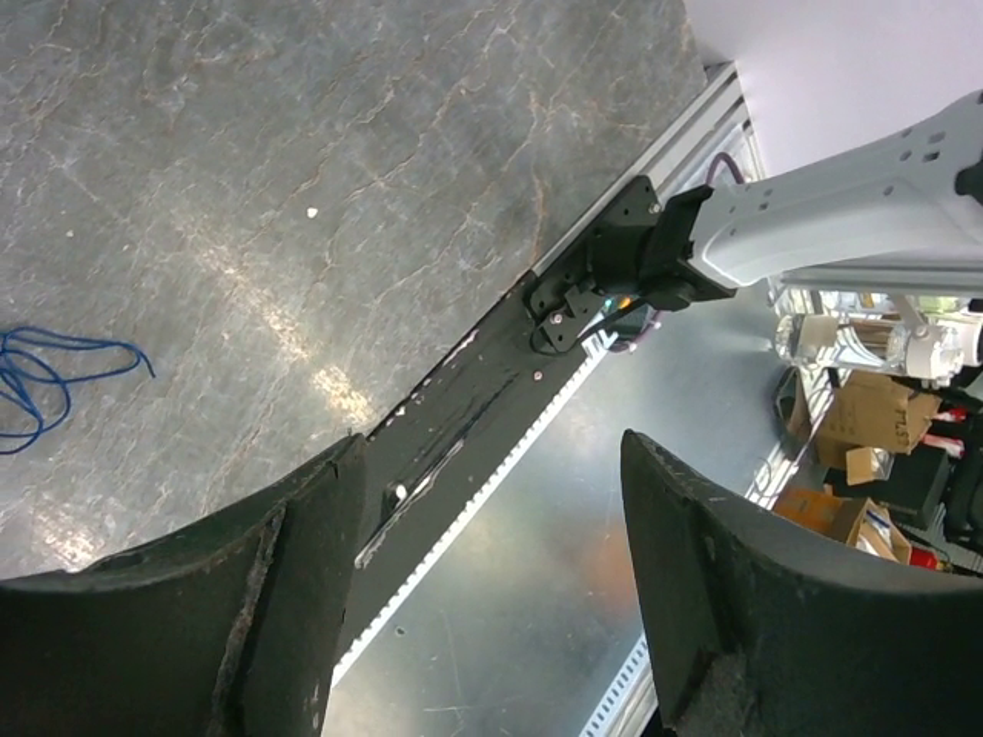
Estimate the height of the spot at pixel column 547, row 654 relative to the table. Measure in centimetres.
0.0 centimeters
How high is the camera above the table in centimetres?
39.8 centimeters
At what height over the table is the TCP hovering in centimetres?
28.6 centimeters
